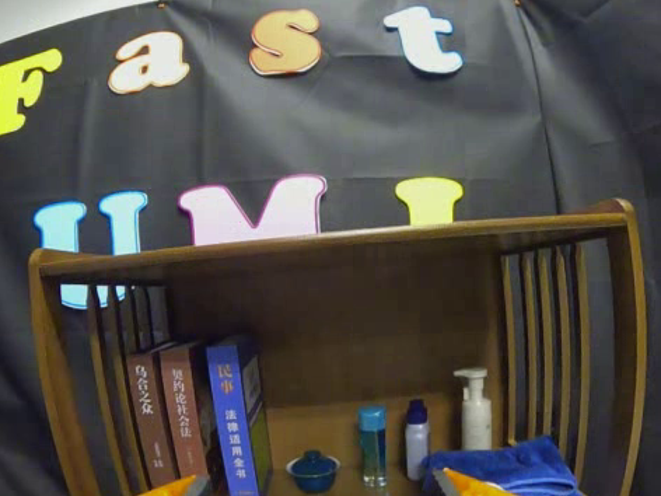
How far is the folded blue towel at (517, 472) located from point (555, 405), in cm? 13.4 centimeters
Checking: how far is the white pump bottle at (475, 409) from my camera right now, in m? 0.577 meters
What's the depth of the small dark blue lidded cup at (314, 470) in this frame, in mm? 553 millimeters
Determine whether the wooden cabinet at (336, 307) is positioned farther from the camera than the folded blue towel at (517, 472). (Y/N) Y
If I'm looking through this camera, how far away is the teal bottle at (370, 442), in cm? 56.8 centimeters
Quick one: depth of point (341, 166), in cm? 108.9 centimeters
